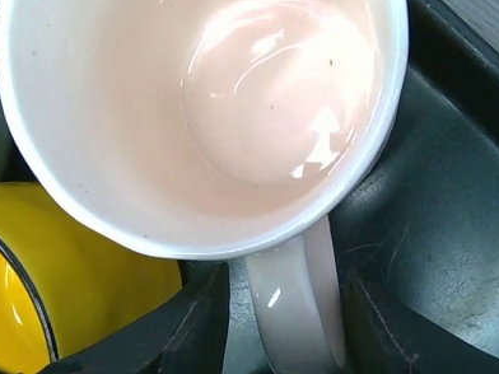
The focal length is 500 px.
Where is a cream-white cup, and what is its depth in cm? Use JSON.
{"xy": [88, 144], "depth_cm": 11.9}
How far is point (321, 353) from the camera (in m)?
0.126
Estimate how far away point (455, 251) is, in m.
0.178
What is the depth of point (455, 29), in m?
0.150
